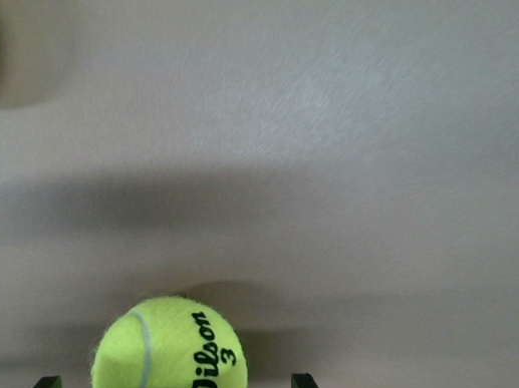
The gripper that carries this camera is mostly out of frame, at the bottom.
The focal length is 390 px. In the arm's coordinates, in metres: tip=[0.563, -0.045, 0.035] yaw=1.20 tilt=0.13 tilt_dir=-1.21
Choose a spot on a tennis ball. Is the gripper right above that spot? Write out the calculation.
Tennis ball: pixel (171, 370)
Going straight down, the gripper lands at: (177, 383)
Gap right in the picture ≈ 0.001 m
Gap up in the picture ≈ 0.015 m
Picture right, in the arm's axes = (cos(yaw), sin(yaw)) = (cos(1.20), sin(1.20)) = (0.362, 0.932)
Picture up, in the arm's axes = (-sin(yaw), cos(yaw)) = (-0.932, 0.362)
Move = gap right × picture right + gap up × picture up = 0.001 × (0.362, 0.932) + 0.015 × (-0.932, 0.362) = (-0.014, 0.006) m
New position = tip + move = (0.563, -0.045) + (-0.014, 0.006) = (0.549, -0.039) m
Length of the move = √((-0.014)² + 0.006²) = 0.015 m
Lined up (within 0.02 m)? 0.015 < 0.02, so yes
